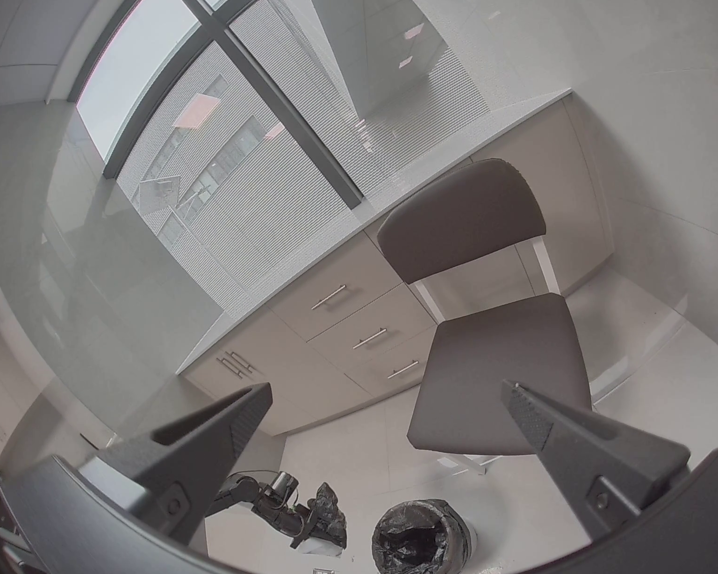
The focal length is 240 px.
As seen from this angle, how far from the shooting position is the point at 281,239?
124.2cm

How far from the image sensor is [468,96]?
87.4 cm

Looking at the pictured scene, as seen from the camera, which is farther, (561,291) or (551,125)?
(561,291)

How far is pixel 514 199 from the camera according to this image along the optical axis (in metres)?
0.405

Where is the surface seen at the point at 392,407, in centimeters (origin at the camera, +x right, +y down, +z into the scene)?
(15.5, 59.3, 112.3)

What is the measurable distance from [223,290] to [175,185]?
2.284 ft

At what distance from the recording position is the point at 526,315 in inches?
19.68

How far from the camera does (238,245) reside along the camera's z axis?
1.291 metres

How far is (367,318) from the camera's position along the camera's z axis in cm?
86.0

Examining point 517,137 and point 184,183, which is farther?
point 184,183

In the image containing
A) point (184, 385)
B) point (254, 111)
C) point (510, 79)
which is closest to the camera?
point (510, 79)

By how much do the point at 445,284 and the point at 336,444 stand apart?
1.003 metres

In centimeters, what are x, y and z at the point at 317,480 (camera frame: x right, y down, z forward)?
(-22.8, 97.7, 104.5)

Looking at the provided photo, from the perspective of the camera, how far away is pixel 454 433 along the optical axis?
0.419 m

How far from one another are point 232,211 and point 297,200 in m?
0.393

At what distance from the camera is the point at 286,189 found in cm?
110.6

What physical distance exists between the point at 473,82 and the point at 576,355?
1223mm

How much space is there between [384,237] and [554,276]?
17.00 inches

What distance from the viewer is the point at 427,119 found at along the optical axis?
3.101 feet

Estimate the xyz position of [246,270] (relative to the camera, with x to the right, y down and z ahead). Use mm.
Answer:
(-666, -89, 1367)

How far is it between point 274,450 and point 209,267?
3.905ft

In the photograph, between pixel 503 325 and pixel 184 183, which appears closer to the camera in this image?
pixel 503 325

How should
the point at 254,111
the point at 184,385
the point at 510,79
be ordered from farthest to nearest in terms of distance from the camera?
the point at 184,385 > the point at 254,111 > the point at 510,79
